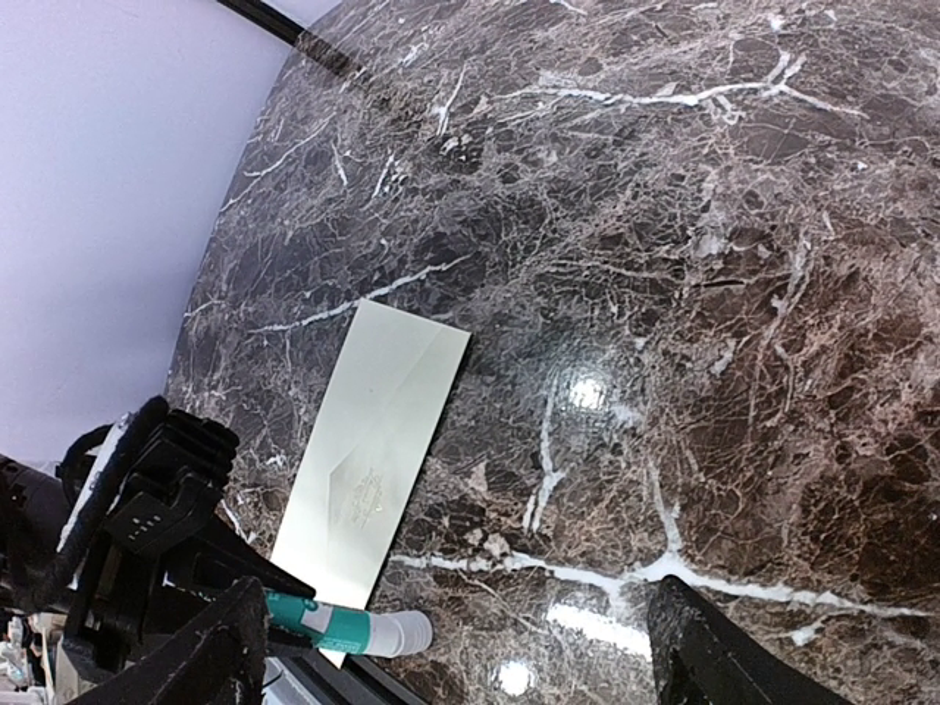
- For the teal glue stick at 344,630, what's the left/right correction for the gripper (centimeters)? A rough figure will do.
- Looks like 5 cm to the left.
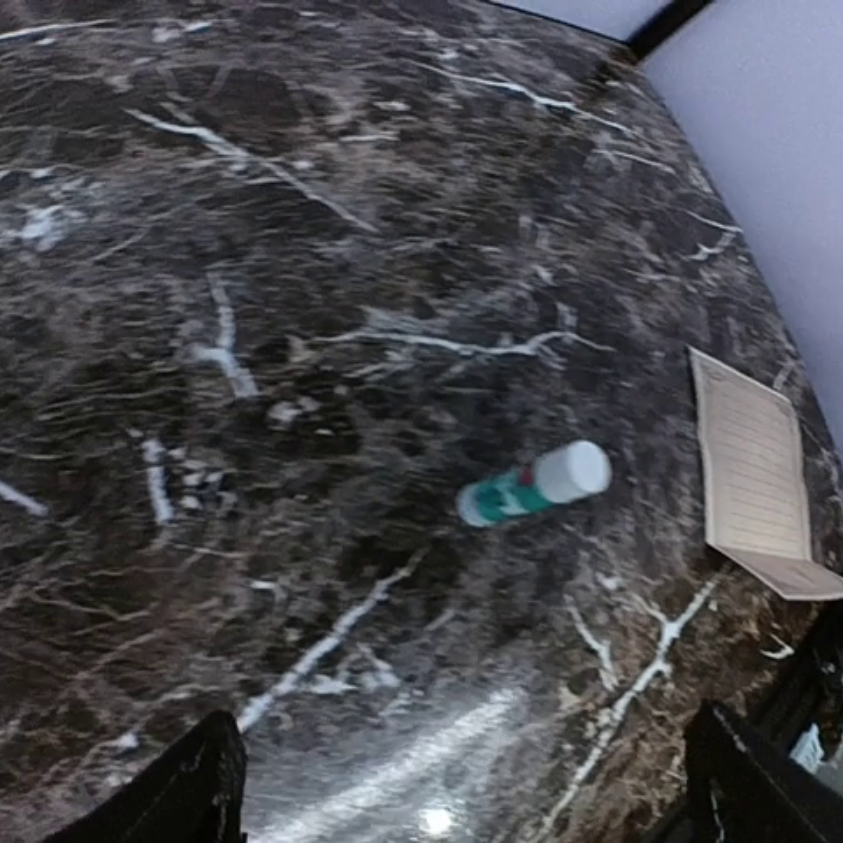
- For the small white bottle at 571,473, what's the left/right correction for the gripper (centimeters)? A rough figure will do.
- Looks like 5 cm to the right.
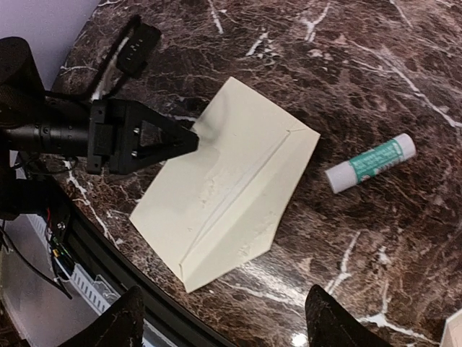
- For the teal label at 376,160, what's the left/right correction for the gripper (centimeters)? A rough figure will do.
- Looks like 13 cm to the right.
